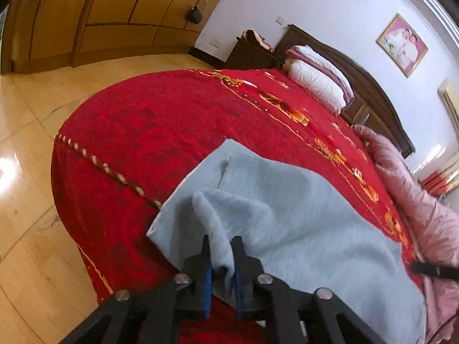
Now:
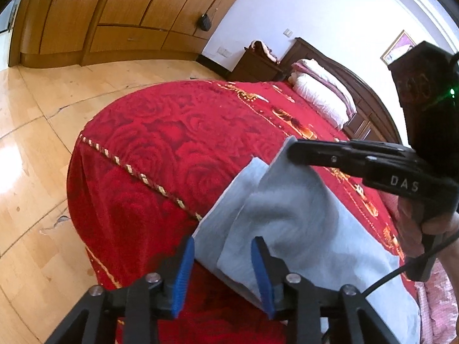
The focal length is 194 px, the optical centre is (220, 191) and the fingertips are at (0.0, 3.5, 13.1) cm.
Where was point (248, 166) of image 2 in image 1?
[219, 148]
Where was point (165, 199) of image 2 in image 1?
[125, 187]
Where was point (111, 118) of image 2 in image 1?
[84, 113]
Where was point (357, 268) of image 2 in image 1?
[351, 258]
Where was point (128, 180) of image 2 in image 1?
[93, 171]
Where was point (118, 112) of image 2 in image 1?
[90, 107]
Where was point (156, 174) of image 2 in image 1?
[117, 162]
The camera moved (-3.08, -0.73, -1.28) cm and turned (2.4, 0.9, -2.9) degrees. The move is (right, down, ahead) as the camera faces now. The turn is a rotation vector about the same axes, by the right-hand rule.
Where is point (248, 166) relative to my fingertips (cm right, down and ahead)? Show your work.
Same point in image 1: (219, 148)
Lens distortion: small
With the camera's turn undone = (219, 148) rotated by (-2.4, -0.9, 2.9) degrees = (218, 156)
Disparity in x = 218 − 248 = -30 px
Pixels from centre = 218 − 220 = -2 px
Depth = (focal length × move right − pixels from centre × move ahead) / disparity = (194 × (-3.08) − (-2) × (-1.28)) / (-30) = (-597.52 − 2.56) / (-30) = -600.08 / (-30) = 20.0 cm
Right of the camera = (x − centre x) × depth / focal length = (248 − 220) × 20.0 / 194 = 2.9 cm
Down from the camera = (y − centre y) × depth / focal length = (166 − 191) × 20.0 / 194 = -2.6 cm
From the fingertips = (right, down, depth) − fingertips = (2.9, -2.6, 20.0) − (0.0, 3.5, 13.1) = (2.9, -6.1, 6.9) cm
If I closed now, would that point be between the fingertips? no
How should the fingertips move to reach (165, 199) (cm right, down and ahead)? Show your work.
Same point in image 1: (125, 187)
Lens distortion: too large to triangulate
Depth ≈ 14.1 cm
Right of the camera = (x − centre x) × depth / focal length = (165 − 220) × 14.1 / 194 = -4.0 cm
Down from the camera = (y − centre y) × depth / focal length = (199 − 191) × 14.1 / 194 = 0.6 cm
From the fingertips = (right, down, depth) − fingertips = (-4.0, 0.6, 14.1) − (0.0, 3.5, 13.1) = (-4.0, -2.9, 1.0) cm
If I closed now, would that point be between the fingertips? no
